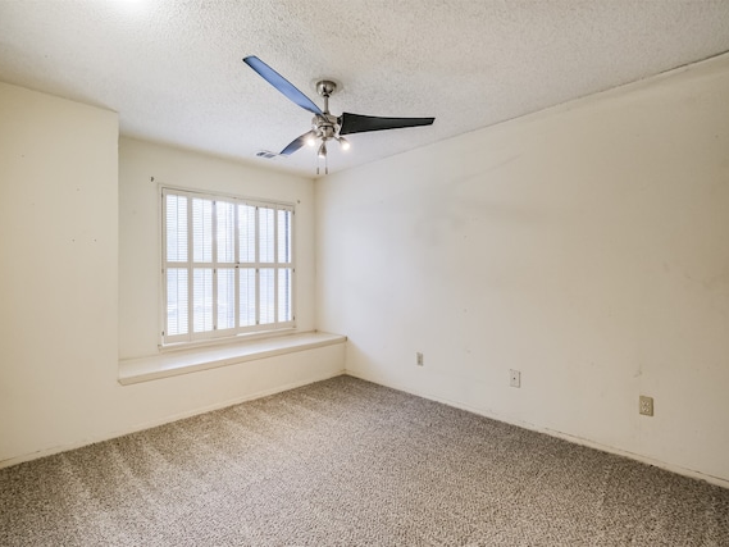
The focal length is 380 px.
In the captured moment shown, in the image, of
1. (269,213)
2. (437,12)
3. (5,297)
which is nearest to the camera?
(437,12)

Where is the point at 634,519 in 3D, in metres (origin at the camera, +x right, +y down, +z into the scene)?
(1.34, 1.22, 1.92)

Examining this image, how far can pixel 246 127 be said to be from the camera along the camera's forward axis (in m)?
3.08

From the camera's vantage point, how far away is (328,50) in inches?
81.1

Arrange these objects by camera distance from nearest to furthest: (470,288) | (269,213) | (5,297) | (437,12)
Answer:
1. (437,12)
2. (5,297)
3. (470,288)
4. (269,213)

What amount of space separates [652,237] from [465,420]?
1863 millimetres

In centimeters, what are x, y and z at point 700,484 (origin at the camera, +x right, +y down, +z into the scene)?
(191, 120, 222)

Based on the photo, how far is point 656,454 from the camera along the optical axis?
7.95ft

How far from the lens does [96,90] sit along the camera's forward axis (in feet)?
7.94

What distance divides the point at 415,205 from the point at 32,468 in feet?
11.4

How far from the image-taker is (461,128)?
3.22 meters

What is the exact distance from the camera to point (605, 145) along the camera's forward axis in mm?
2595

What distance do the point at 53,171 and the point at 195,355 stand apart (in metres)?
1.84

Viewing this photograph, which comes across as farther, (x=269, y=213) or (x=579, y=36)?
(x=269, y=213)

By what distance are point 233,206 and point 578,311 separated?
3.39 meters

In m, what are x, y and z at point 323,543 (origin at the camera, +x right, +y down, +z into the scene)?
(-0.19, 1.22, 1.71)

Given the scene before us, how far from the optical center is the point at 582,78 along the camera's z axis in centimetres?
242

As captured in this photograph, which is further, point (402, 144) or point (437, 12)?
point (402, 144)

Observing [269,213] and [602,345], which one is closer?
[602,345]

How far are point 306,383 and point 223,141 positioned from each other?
8.36 ft

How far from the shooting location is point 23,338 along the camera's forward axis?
236cm

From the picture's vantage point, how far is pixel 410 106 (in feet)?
9.01

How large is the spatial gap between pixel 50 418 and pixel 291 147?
246 cm
